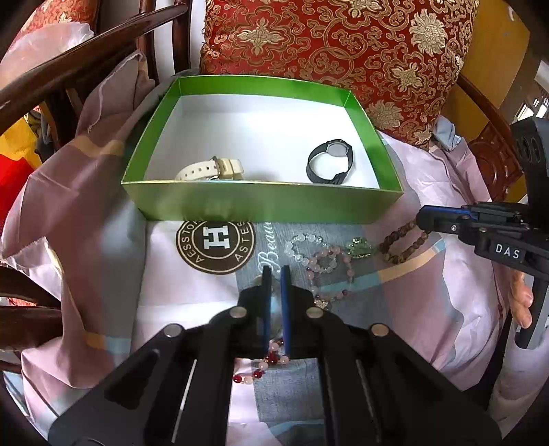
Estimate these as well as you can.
1. Does the spot at (x=116, y=210) lie beyond 0.08 m of the camera?
yes
2. how far away is the spot at (x=138, y=257) from the camera in this shot
I need it in m. A rough figure will do. Just the number.
0.18
3. In terms of depth, which comes first from the camera: the spot at (x=192, y=325) or the spot at (x=307, y=148)?
spot at (x=192, y=325)
4. The spot at (x=238, y=206): more than 0.1 m from the lens or not?
yes
5. From the camera's point of view, is the spot at (x=111, y=303) or the spot at (x=347, y=68) farther away?
spot at (x=347, y=68)
6. I need the actual distance from the spot at (x=138, y=257) to the spot at (x=307, y=148), not the on-screen one. I need it in m. A rough figure will do. Just the number.
0.26
7. distance the spot at (x=116, y=210) and the spot at (x=347, y=68)
I need it in m. A rough figure will do. Just the number.
0.34
